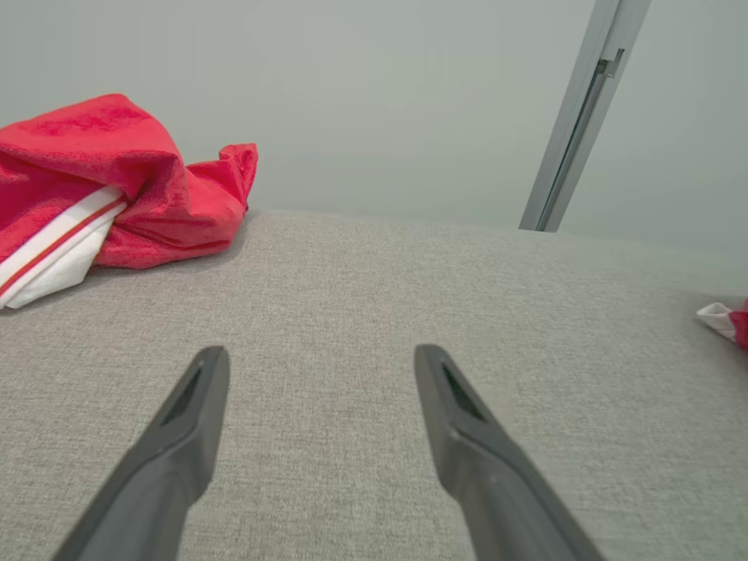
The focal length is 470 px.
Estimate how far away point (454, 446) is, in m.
0.08
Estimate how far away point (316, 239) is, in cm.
35.7
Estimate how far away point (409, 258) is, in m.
0.34
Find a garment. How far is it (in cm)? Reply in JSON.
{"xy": [78, 195], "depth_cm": 26.3}
